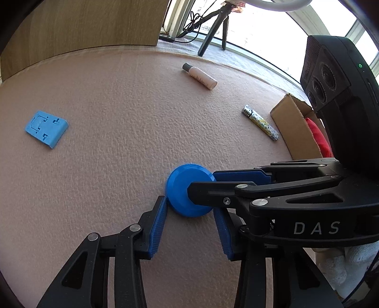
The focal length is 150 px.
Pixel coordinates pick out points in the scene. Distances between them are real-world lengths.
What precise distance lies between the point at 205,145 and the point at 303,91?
96.2 cm

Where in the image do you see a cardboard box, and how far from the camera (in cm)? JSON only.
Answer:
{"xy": [291, 123], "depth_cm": 22.1}

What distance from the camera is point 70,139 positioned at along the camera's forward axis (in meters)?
0.120

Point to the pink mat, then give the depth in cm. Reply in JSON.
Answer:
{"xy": [118, 165], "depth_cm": 12.8}

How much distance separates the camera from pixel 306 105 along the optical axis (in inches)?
10.32

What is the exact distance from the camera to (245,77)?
12.68 inches

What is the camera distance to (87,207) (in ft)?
0.335

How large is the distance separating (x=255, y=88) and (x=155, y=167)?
0.324m

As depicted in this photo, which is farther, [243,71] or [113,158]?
[243,71]

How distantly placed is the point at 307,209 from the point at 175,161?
12.8 centimetres

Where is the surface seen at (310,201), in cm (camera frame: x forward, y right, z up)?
(4.6, 5.3, -1.8)

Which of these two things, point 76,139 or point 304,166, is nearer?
point 304,166

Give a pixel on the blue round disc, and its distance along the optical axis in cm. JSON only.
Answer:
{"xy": [178, 189], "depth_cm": 12.0}

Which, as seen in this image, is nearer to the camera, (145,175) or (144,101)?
(145,175)

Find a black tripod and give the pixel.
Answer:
(214, 28)

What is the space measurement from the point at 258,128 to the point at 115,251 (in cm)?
25.4

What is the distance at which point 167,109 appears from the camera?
0.178 meters

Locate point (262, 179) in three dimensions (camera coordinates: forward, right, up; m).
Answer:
(0.114, 0.063, -0.016)

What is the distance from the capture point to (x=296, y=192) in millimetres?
59

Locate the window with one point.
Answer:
(260, 31)

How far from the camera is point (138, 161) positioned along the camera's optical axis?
0.451ft

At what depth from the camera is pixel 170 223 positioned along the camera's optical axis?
0.122 metres
